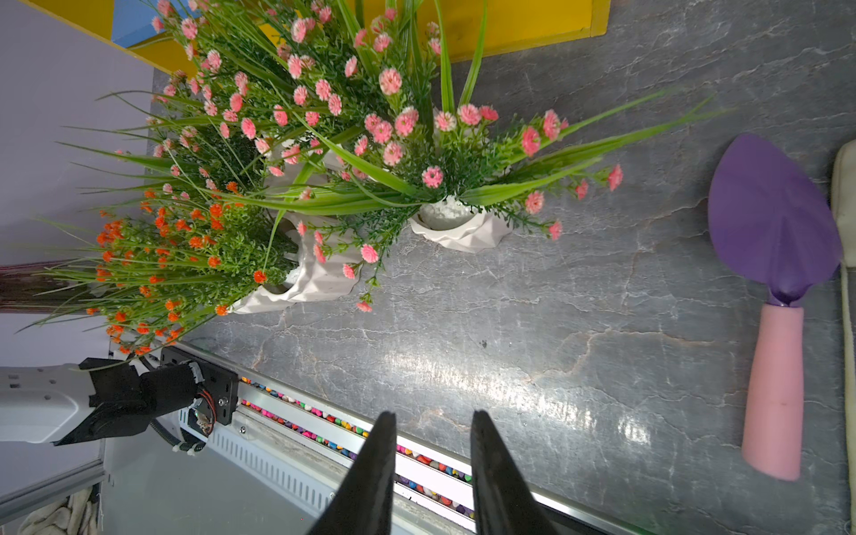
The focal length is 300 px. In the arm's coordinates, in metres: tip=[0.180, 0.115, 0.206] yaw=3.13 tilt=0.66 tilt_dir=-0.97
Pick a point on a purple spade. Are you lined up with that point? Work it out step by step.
Purple spade: pixel (774, 231)
Where the gripper would land if it went straight down: (521, 333)
Offset right in the image ≈ 0.158 m
Offset up in the image ≈ 0.074 m
Image right, in the arm's axes = (cos(yaw), sin(yaw)) = (cos(3.13), sin(3.13)) = (-1.000, 0.012)
Image up, in the arm's axes = (-sin(yaw), cos(yaw)) = (-0.012, -1.000)
Move = offset right × image right + offset up × image up = 0.158 × (-1.000, 0.012) + 0.074 × (-0.012, -1.000) = (-0.159, -0.072) m
New position = tip + move = (0.180, 0.115) + (-0.159, -0.072) = (0.021, 0.043) m
Length of the move = √((-0.159)² + (-0.072)²) = 0.175 m
Lined up (within 0.02 m)? 0.175 ≥ 0.02, so no
